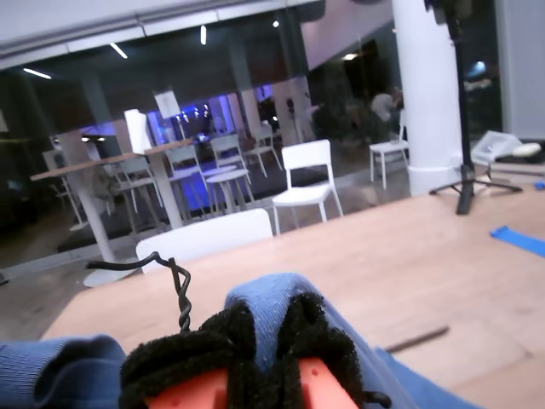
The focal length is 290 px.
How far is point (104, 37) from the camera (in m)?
2.766
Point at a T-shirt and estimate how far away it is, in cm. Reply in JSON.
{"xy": [383, 102], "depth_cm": 371.8}
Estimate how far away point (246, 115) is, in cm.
350.0
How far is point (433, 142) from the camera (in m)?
2.447
